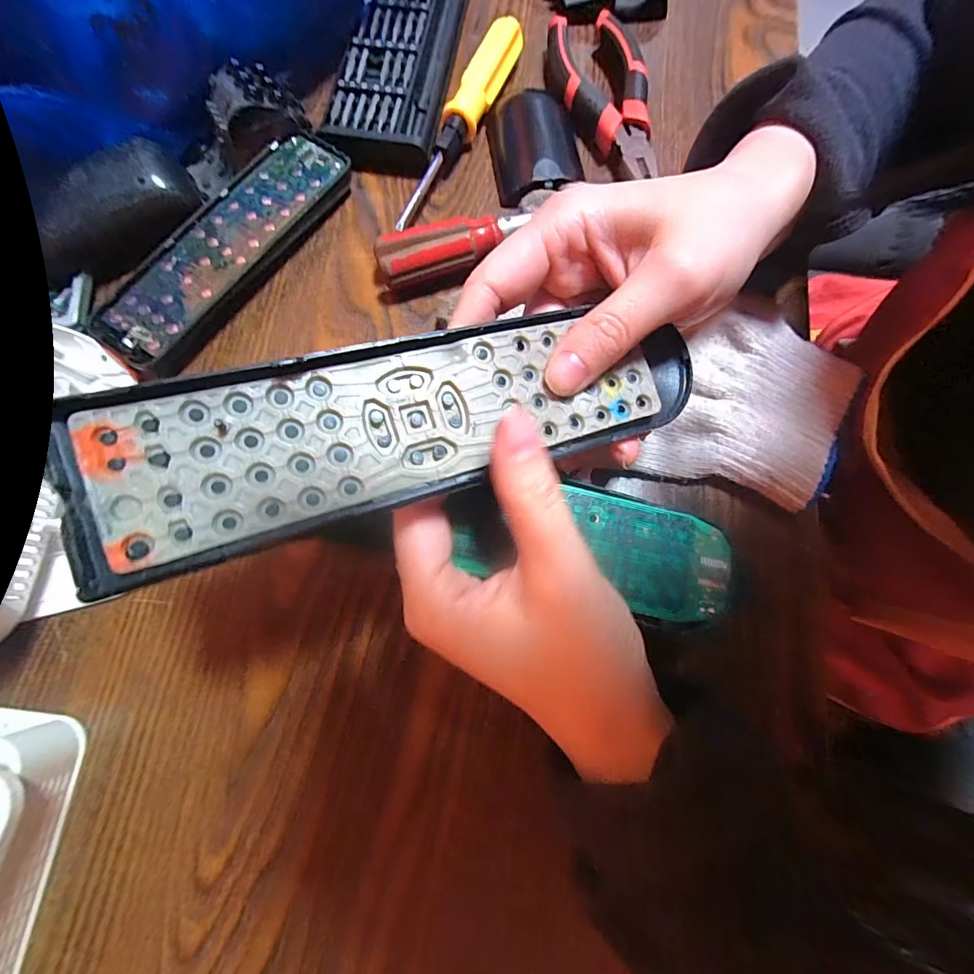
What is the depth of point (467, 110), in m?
0.230
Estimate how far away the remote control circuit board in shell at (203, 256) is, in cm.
22.3
